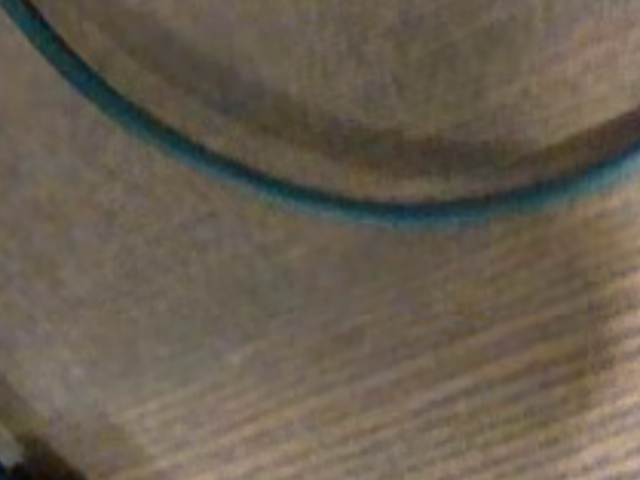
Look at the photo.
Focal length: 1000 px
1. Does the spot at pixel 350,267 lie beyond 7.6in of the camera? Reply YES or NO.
NO
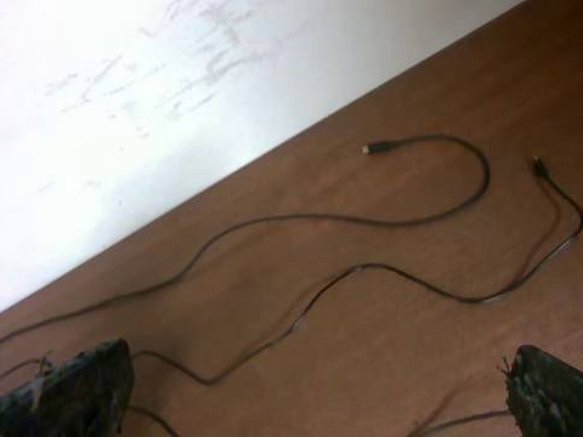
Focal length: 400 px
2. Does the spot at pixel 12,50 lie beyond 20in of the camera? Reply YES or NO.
NO
